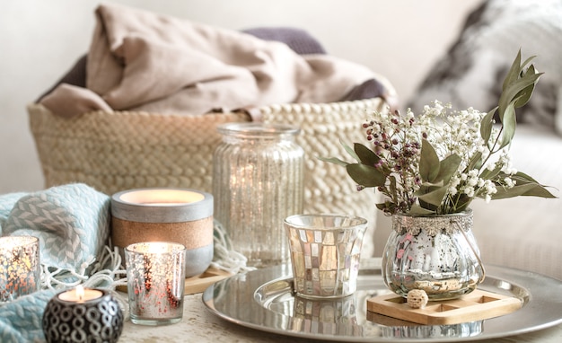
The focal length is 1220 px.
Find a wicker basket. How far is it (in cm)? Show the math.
Pixel: (195, 146)
Opposite edges: (36, 144), (362, 138)
Apparent size = sqrt((362 - 36)^2 + (144 - 138)^2) = 326 px
Real size ≈ 39.1 cm
Distance = focal length * real size / apparent size = 1220 * 39.1 / 326 = 146.3 cm
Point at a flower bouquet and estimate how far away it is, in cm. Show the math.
Pixel: (441, 184)
Opposite edges: (396, 292), (520, 51)
Apparent size = sqrt((520 - 396)^2 + (292 - 51)^2) = 271 px
Real size ≈ 24.6 cm
Distance = focal length * real size / apparent size = 1220 * 24.6 / 271 = 110.7 cm
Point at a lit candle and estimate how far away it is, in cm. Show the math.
Pixel: (166, 222)
Opposite edges: (111, 206), (212, 235)
Apparent size = sqrt((212 - 111)^2 + (235 - 206)^2) = 105 px
Real size ≈ 10.5 cm
Distance = focal length * real size / apparent size = 1220 * 10.5 / 105 = 122.0 cm
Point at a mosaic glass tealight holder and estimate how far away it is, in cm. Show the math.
Pixel: (325, 253)
Opposite edges: (324, 296), (325, 215)
Apparent size = sqrt((325 - 324)^2 + (296 - 215)^2) = 81 px
Real size ≈ 7.7 cm
Distance = focal length * real size / apparent size = 1220 * 7.7 / 81 = 116.0 cm
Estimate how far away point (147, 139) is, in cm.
143.6
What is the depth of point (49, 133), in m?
1.526
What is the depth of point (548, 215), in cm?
154.9
